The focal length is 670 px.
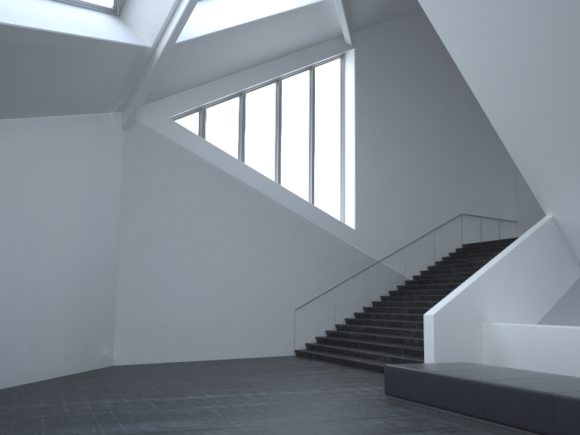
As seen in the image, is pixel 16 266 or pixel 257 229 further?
pixel 257 229

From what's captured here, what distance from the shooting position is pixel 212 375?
13644 millimetres

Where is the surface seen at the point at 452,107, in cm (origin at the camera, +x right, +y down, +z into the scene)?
(590, -399, 2406)

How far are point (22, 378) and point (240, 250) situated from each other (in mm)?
7127

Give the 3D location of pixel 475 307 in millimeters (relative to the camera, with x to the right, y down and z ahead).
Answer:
(3828, 1855, 13665)

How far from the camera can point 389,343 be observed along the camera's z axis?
52.7 ft

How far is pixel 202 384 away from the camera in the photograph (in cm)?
1215

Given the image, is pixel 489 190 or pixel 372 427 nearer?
pixel 372 427

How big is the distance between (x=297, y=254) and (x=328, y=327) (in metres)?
2.39

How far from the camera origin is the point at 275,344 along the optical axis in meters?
18.4

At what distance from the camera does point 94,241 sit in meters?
14.7

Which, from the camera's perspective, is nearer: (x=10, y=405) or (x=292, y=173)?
(x=10, y=405)

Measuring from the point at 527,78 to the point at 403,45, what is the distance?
412 inches

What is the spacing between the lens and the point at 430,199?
22.8 meters

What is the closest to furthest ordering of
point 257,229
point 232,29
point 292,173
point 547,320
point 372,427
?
point 372,427 → point 232,29 → point 257,229 → point 292,173 → point 547,320

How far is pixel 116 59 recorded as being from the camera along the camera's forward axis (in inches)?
538

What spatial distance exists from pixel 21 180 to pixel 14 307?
87.6 inches

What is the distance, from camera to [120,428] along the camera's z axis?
25.9 ft

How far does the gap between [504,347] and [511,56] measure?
569 cm

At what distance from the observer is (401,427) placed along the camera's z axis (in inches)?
313

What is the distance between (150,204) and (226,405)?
7855 mm

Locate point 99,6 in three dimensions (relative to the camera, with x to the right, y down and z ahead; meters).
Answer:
(-3.89, -4.32, 13.76)

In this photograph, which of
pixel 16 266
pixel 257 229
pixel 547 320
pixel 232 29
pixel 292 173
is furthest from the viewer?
pixel 547 320
